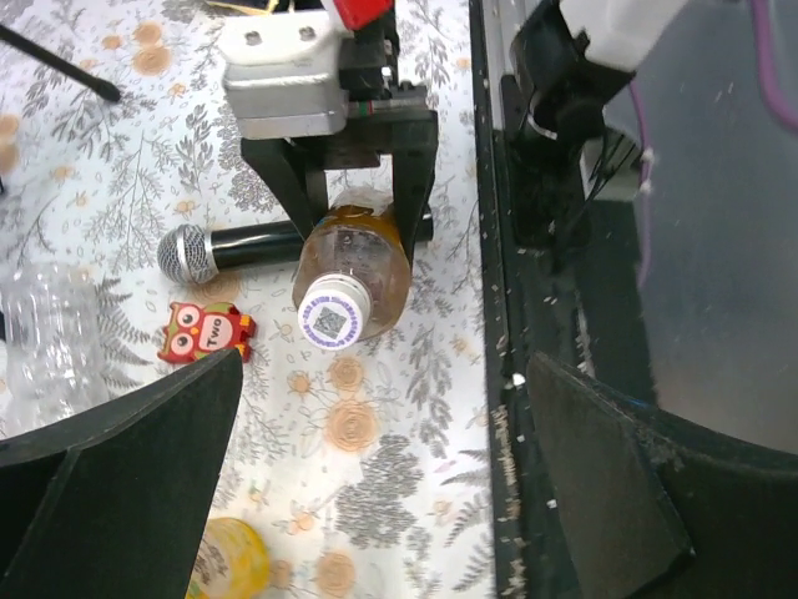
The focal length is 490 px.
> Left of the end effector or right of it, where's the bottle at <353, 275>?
Left.
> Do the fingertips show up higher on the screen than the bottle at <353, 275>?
No.
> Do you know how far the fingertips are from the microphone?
Around 290 millimetres.
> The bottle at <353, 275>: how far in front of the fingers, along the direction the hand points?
Around 77 millimetres.
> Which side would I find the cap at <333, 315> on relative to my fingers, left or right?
Left.
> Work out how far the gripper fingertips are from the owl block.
Around 289 millimetres.
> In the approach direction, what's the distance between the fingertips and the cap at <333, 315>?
Around 49 millimetres.
